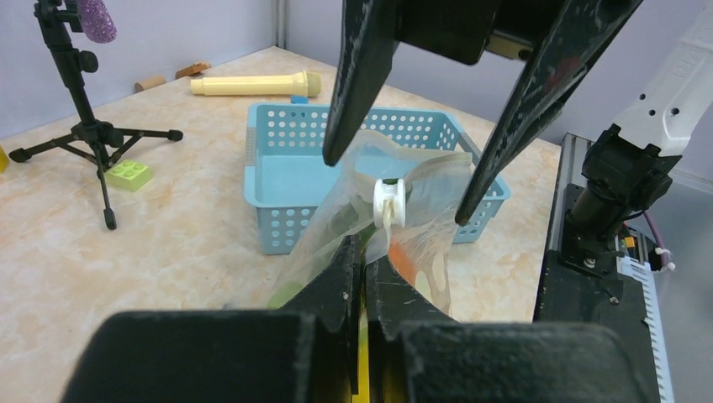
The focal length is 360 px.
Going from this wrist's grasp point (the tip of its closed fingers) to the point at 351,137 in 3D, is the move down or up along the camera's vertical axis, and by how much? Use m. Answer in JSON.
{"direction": "up", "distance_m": 0.046}

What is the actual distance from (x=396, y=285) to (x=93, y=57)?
444 mm

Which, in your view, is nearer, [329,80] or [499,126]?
[499,126]

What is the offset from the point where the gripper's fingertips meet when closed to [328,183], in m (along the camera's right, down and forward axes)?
(-0.048, -0.045, 0.367)

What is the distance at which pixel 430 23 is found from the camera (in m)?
0.163

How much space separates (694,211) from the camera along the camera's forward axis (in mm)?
601

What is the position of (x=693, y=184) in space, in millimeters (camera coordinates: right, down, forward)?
(618, -32, 671)

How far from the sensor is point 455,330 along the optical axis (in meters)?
0.033

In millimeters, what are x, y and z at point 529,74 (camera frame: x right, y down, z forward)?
(54, -41, 116)

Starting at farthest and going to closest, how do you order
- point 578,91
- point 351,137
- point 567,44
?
point 578,91
point 351,137
point 567,44

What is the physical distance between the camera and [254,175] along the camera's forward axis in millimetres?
378

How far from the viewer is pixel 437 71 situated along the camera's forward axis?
2.669ft

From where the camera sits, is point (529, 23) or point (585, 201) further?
point (585, 201)

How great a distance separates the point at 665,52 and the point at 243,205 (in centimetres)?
74.2

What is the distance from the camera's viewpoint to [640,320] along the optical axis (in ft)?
1.320

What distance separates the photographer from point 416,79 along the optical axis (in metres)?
0.845

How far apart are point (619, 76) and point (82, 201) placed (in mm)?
878

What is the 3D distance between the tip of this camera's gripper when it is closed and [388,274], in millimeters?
47

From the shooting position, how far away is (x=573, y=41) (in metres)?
0.110

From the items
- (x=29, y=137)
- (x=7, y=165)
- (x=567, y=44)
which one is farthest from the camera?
(x=29, y=137)

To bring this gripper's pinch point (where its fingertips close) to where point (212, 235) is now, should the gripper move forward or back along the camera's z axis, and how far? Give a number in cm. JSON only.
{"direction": "forward", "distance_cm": 26.7}

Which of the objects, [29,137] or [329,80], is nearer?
[29,137]

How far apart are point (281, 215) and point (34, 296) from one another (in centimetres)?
23.6

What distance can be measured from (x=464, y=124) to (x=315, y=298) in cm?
70.0

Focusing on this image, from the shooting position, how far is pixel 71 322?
0.319 meters

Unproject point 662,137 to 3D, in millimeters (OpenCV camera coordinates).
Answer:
(326, -70, 389)

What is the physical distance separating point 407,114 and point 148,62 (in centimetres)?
49.8
